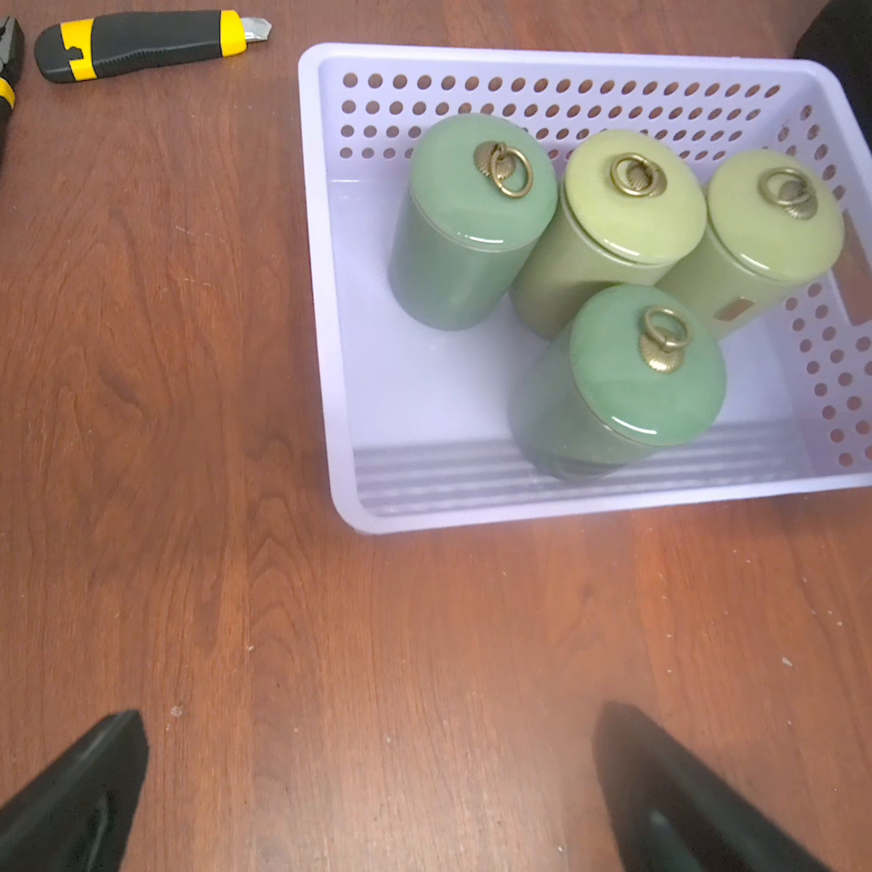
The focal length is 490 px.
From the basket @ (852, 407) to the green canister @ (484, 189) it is 27.0 cm.
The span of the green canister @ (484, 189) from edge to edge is 7.2 cm.
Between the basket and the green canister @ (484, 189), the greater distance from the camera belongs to the basket.
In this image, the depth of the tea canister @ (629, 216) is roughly 25.1 cm.
